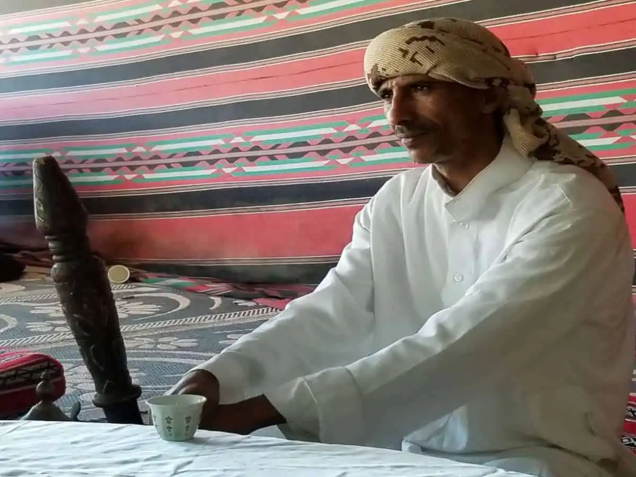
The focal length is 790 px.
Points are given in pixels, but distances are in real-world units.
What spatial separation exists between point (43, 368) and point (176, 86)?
6.92 feet

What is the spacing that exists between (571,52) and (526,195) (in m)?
1.50

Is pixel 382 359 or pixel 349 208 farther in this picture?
pixel 349 208

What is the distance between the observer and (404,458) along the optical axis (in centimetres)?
82

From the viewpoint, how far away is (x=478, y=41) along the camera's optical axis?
1473 millimetres

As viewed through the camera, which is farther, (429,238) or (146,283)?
(146,283)

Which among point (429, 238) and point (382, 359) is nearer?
point (382, 359)

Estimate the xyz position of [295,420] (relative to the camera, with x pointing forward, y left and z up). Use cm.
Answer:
(120, 3, -27)

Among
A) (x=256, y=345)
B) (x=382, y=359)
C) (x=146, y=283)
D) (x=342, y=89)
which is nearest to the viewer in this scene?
(x=382, y=359)

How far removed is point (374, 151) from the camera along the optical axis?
10.6 ft

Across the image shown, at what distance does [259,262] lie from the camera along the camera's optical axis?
12.2 ft

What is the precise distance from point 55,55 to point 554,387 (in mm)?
3515

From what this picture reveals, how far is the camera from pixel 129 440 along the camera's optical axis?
2.99 ft

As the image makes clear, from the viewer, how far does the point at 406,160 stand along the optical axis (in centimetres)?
315

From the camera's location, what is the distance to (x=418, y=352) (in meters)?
1.23

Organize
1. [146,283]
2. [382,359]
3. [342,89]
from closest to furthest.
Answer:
[382,359], [342,89], [146,283]

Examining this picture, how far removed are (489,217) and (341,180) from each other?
1.94 m

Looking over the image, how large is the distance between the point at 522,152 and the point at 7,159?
3676 millimetres

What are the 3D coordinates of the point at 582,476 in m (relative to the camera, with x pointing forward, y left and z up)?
(1.29, -0.43, -0.39)

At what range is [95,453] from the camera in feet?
2.84

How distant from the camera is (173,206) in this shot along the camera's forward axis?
396cm

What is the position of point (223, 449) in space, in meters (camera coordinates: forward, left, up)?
(0.87, 0.10, -0.23)

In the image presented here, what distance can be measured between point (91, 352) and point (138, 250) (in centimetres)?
285
